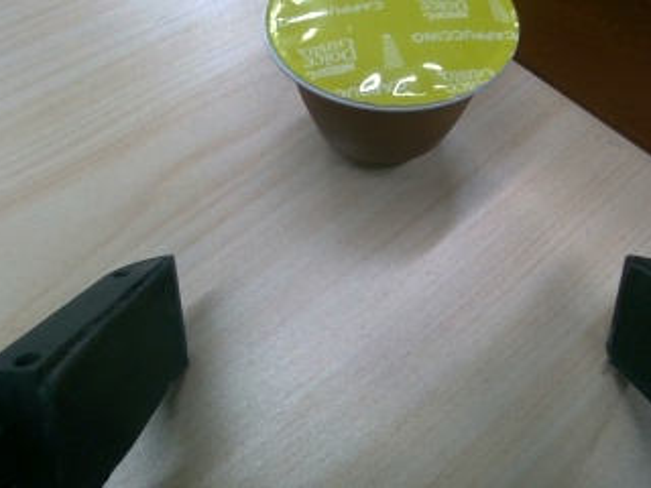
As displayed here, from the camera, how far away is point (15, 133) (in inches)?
5.28

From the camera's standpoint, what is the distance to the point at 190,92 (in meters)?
0.139

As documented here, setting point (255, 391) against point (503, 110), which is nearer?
point (255, 391)

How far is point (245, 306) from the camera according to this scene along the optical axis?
4.24 inches

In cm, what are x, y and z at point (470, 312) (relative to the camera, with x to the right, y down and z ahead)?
(3.5, 1.6, 10.3)

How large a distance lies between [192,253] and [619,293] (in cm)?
9.6

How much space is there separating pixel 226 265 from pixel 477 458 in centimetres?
7.2

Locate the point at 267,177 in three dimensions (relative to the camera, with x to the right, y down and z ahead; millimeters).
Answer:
(-16, -18, 123)

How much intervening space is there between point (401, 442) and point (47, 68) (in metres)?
0.153

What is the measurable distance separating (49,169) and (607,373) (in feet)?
0.500

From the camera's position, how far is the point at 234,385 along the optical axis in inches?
3.92

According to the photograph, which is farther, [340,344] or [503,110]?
[503,110]

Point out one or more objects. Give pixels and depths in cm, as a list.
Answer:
- yellow-lidded capsule (391, 49): 8.9 cm

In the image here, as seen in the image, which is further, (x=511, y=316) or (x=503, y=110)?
(x=503, y=110)

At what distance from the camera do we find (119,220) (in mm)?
120

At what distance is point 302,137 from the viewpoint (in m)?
0.129

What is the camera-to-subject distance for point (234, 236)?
0.380 ft

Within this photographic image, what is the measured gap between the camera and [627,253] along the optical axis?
106mm
